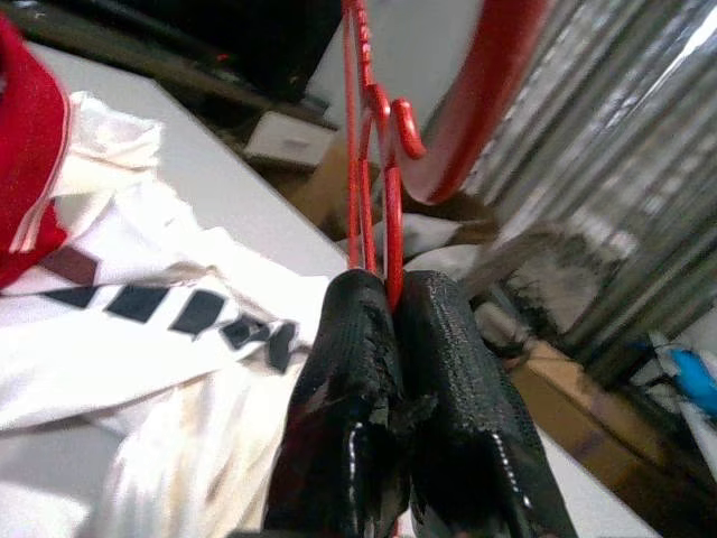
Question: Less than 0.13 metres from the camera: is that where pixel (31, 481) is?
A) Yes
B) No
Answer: B

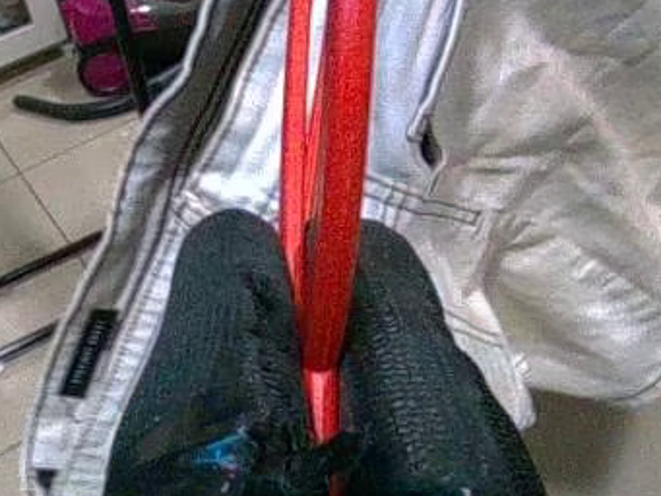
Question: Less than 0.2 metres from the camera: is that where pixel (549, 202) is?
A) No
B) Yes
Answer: A

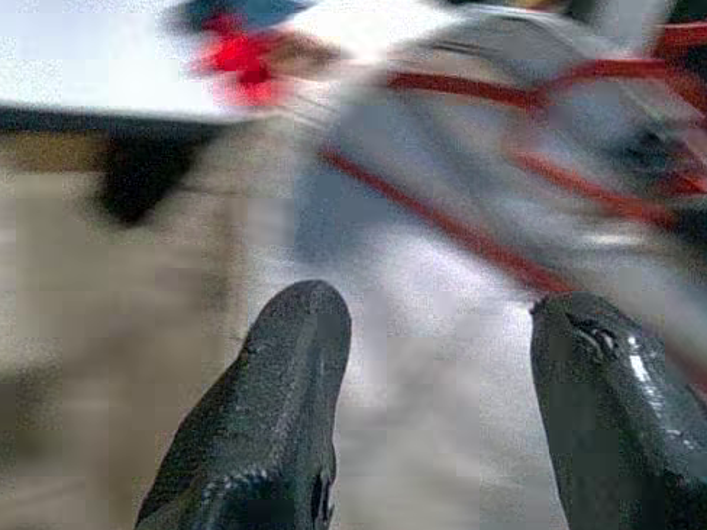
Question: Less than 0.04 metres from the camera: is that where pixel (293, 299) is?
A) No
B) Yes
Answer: A

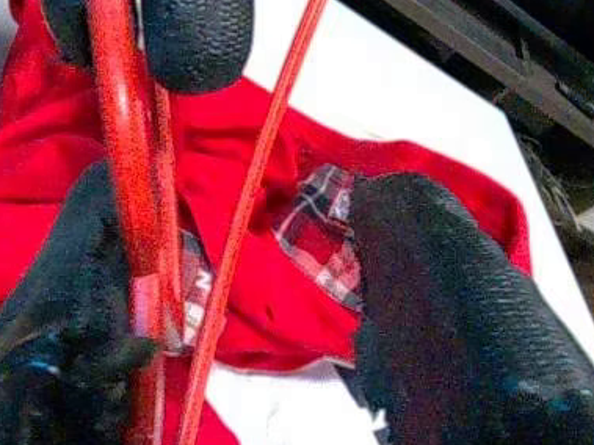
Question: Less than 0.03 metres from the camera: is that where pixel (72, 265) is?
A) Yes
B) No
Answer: B

